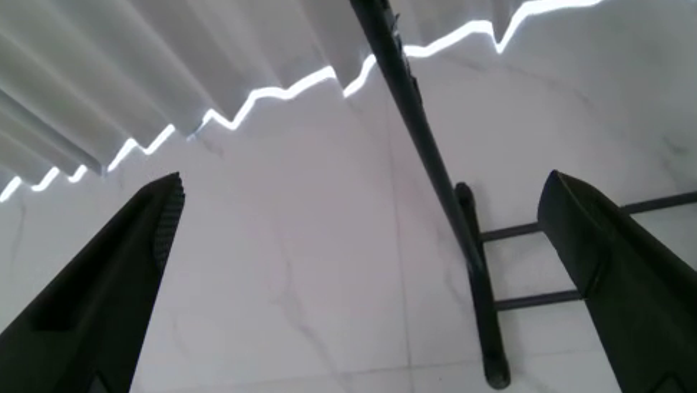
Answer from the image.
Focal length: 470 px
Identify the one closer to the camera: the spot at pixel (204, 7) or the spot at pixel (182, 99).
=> The spot at pixel (204, 7)
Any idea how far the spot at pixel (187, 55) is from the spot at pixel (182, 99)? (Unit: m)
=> 0.17 m
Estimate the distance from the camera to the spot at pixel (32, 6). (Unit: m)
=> 1.07 m
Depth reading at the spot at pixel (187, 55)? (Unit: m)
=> 1.23 m
